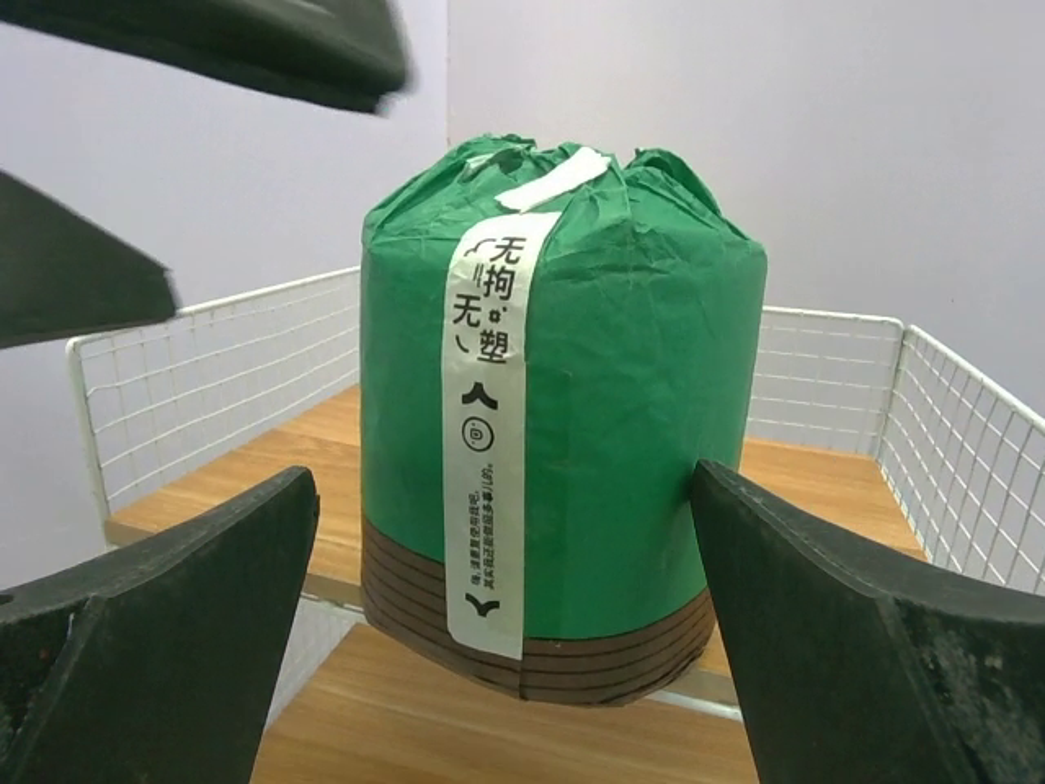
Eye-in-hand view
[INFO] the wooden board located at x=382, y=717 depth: 0.357 metres
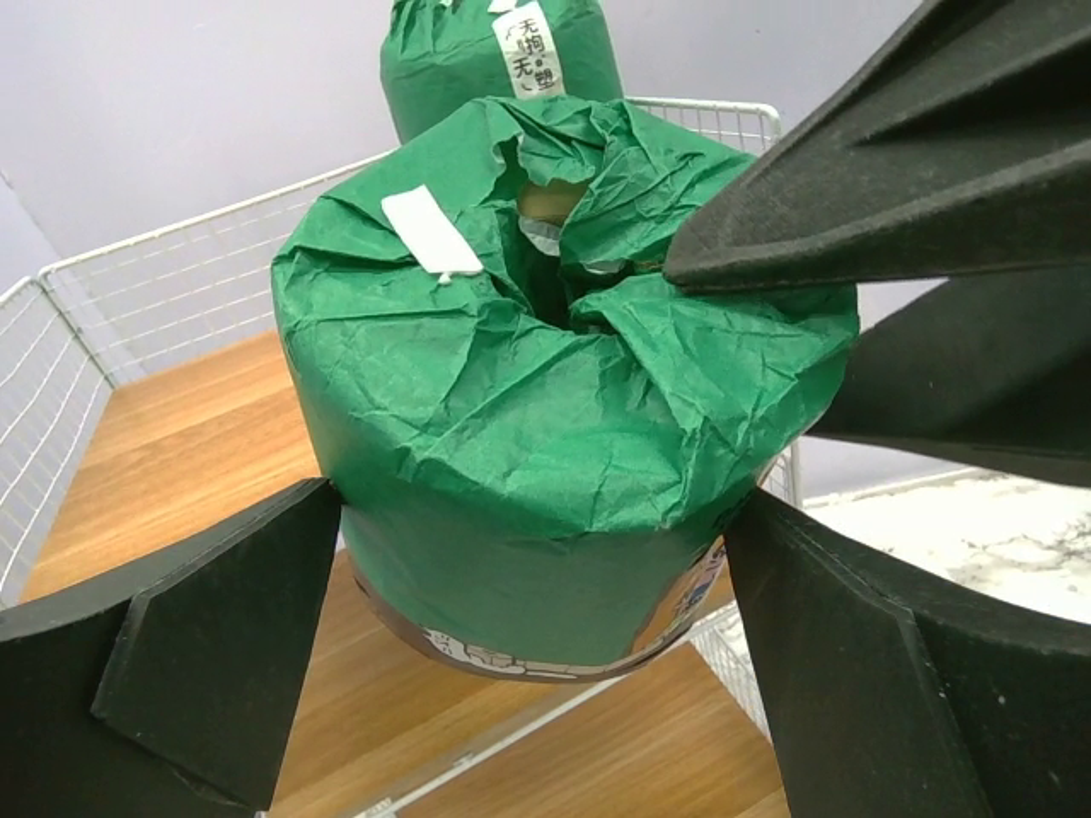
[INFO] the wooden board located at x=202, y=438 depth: 0.280 metres
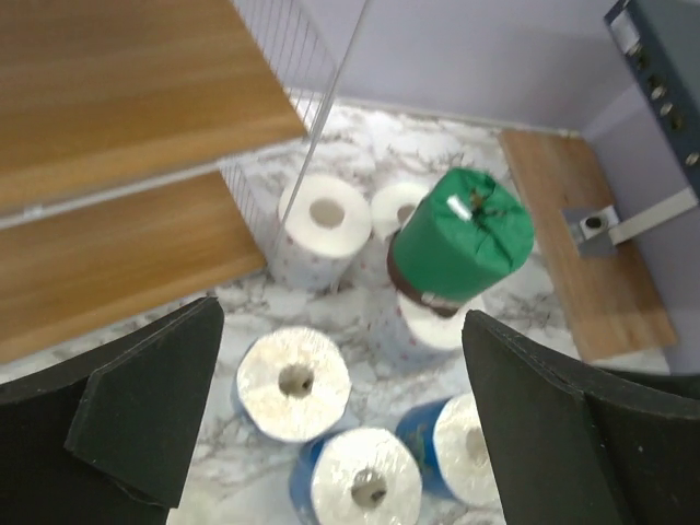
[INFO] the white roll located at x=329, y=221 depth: 0.490 metres
